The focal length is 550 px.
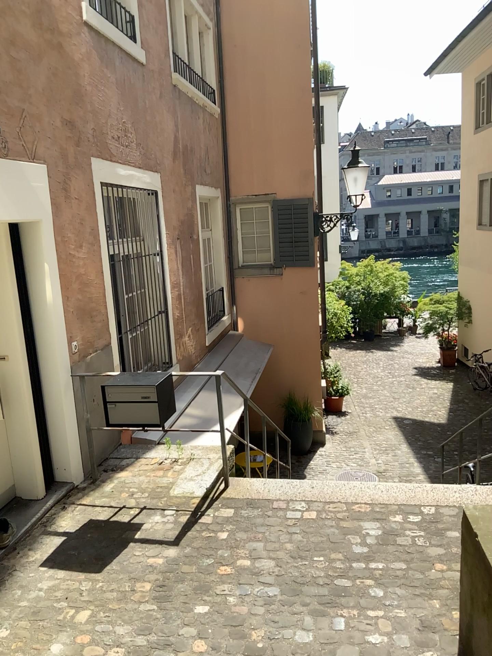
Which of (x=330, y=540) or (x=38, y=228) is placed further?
(x=38, y=228)

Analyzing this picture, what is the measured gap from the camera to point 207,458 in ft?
15.0

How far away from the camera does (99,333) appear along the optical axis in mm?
4809

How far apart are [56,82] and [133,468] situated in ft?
10.1

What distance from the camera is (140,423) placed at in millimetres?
3840

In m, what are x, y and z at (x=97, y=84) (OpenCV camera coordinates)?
(-1.29, -2.08, 4.69)

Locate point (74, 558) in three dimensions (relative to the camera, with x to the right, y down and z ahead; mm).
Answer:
(-1046, 1408, 3301)

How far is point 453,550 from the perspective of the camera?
3182 mm

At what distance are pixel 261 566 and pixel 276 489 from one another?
947mm

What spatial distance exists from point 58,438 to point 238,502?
1.49 m

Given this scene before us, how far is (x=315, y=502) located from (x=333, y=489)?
217mm

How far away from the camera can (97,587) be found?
303cm

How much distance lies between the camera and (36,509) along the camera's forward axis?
12.4 ft

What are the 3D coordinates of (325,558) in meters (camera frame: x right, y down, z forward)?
(0.45, 1.35, 3.16)

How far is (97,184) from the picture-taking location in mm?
4715

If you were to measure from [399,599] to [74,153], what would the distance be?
3.83 meters

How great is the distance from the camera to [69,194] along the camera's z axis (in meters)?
4.27

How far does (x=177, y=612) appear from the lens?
110 inches

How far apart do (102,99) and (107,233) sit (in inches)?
45.2
